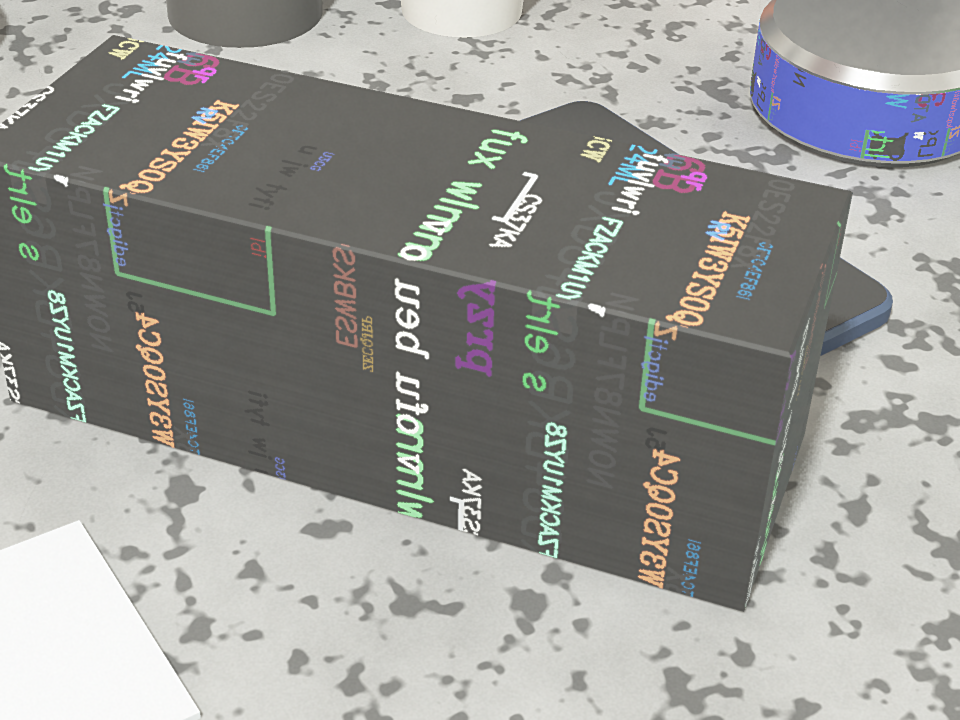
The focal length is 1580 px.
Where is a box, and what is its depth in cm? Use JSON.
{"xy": [420, 306], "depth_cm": 35.6}
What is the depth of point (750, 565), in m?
0.366
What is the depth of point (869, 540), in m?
0.396
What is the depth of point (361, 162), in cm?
38.3
